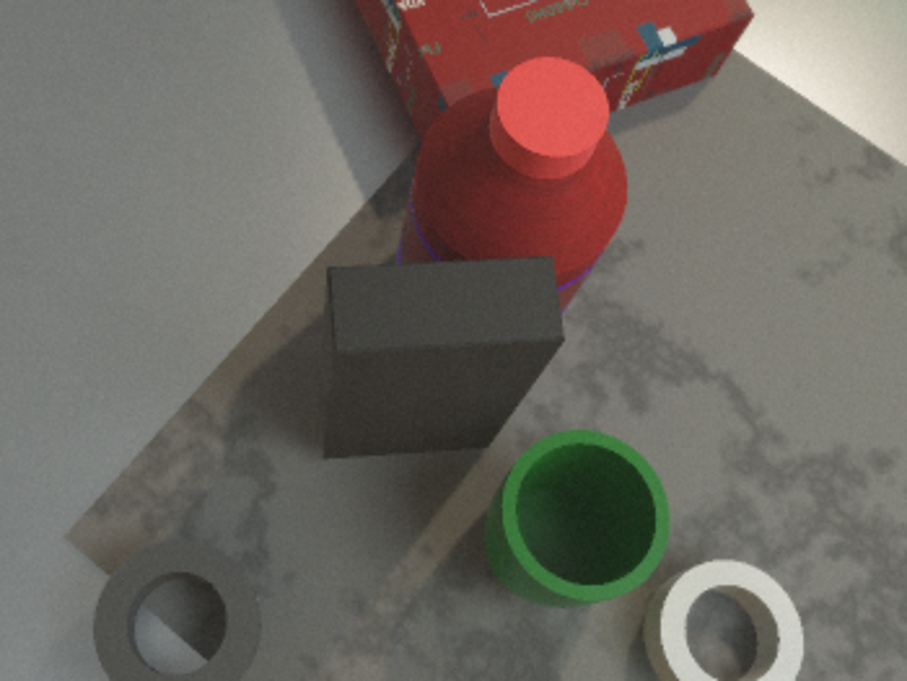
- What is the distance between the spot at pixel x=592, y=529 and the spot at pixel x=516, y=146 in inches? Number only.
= 6.4
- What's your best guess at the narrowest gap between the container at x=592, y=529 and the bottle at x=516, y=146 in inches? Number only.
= 1.5
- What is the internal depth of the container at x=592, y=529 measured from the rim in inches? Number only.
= 2.2
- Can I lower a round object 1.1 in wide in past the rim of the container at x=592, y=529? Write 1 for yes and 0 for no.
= 1
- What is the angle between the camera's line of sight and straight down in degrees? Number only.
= 20
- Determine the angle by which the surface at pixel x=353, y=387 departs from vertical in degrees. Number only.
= 0
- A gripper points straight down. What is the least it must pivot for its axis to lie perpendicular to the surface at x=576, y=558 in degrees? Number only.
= 1
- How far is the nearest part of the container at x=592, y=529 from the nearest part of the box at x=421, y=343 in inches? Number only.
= 0.5
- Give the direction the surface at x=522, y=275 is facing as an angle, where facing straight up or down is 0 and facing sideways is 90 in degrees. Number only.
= 0
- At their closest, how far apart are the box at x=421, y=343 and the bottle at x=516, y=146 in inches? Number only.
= 0.2
